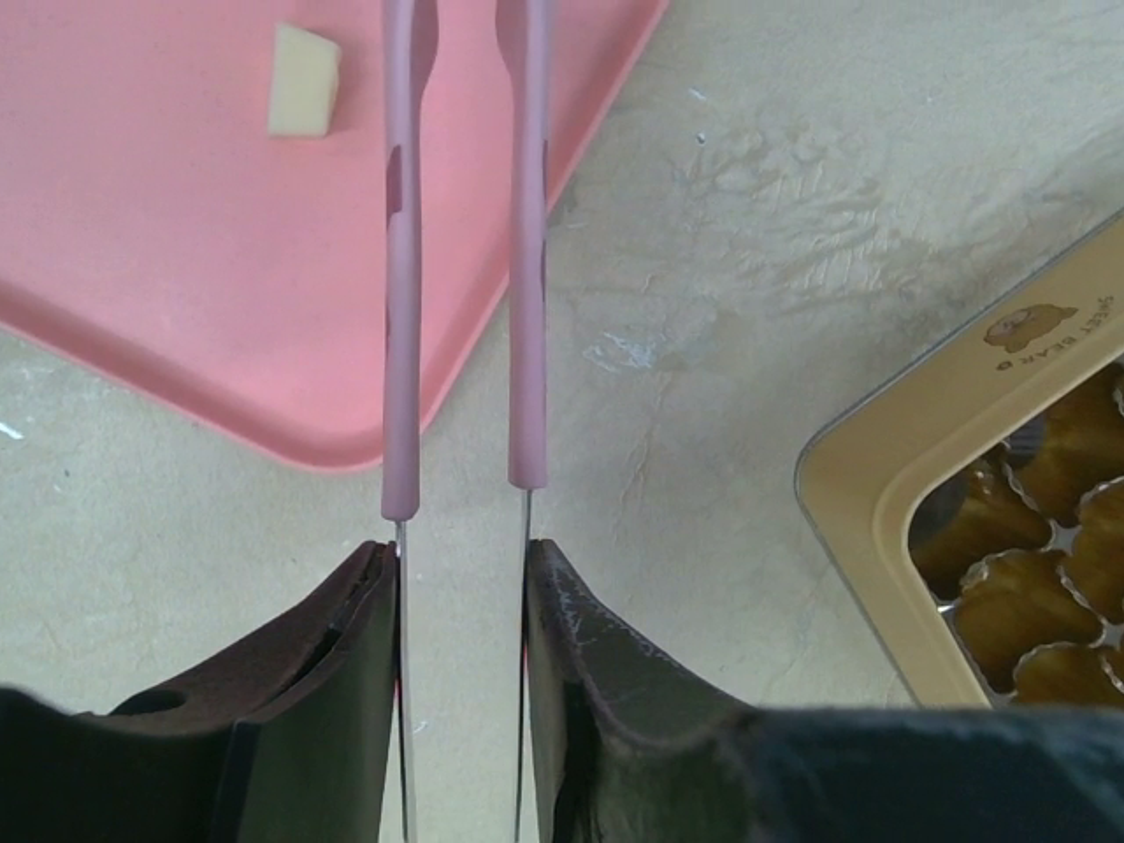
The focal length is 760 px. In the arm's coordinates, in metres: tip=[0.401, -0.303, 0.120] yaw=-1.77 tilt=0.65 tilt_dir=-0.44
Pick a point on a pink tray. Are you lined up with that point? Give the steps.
Pink tray: pixel (13, 144)
Going straight down, the gripper lands at: (421, 444)
Offset right in the image ~ -0.111 m
Offset up in the image ~ 0.088 m
Image right, in the arm's axes = (cos(yaw), sin(yaw)) = (cos(-1.77), sin(-1.77)) = (-0.198, -0.980)
Image up, in the arm's axes = (-sin(yaw), cos(yaw)) = (0.980, -0.198)
Move = offset right * image right + offset up * image up = -0.111 * (-0.198, -0.980) + 0.088 * (0.980, -0.198) = (0.108, 0.091) m
Target = tip + move = (0.401, -0.303) + (0.108, 0.091) = (0.509, -0.212) m
Length of the move = sqrt(0.108**2 + 0.091**2) = 0.141 m
Lined up (within 0.02 m)? 0.141 >= 0.02, so no
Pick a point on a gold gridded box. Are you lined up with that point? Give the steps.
Gold gridded box: pixel (1042, 587)
Going straight down, the gripper lands at: (421, 444)
Offset right in the image ~ 0.208 m
Offset up in the image ~ -0.048 m
Image right, in the arm's axes = (cos(yaw), sin(yaw)) = (cos(-1.77), sin(-1.77)) = (-0.198, -0.980)
Image up, in the arm's axes = (-sin(yaw), cos(yaw)) = (0.980, -0.198)
Move = offset right * image right + offset up * image up = 0.208 * (-0.198, -0.980) + (-0.048) * (0.980, -0.198) = (-0.088, -0.194) m
Target = tip + move = (0.401, -0.303) + (-0.088, -0.194) = (0.313, -0.497) m
Length of the move = sqrt((-0.088)**2 + (-0.194)**2) = 0.213 m
Lined up (within 0.02 m)? 0.213 >= 0.02, so no
